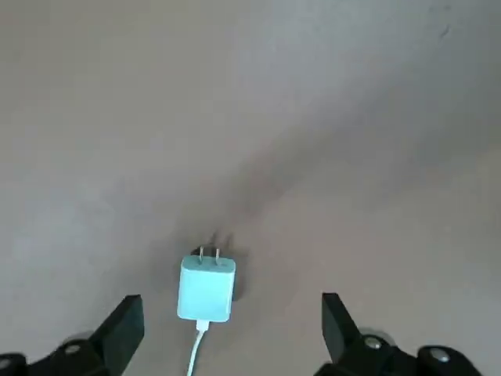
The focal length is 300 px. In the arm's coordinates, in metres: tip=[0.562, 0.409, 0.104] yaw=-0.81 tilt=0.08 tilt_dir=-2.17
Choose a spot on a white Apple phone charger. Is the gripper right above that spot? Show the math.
White Apple phone charger: pixel (206, 288)
Spot straight below the gripper: (239, 232)
Offset right in the picture ≈ -0.025 m
Offset up in the picture ≈ -0.035 m
Picture right, in the arm's axes = (cos(yaw), sin(yaw)) = (cos(-0.81), sin(-0.81)) = (0.689, -0.724)
Picture up, in the arm's axes = (-sin(yaw), cos(yaw)) = (0.724, 0.689)
Move = offset right × picture right + offset up × picture up = -0.025 × (0.689, -0.724) + (-0.035) × (0.724, 0.689) = (-0.043, -0.006) m
Target = tip + move = (0.562, 0.409) + (-0.043, -0.006) = (0.519, 0.403) m
Distance to move = √((-0.043)² + (-0.006)²) = 0.043 m
Lined up (within 0.02 m)? 0.043 ≥ 0.02, so no
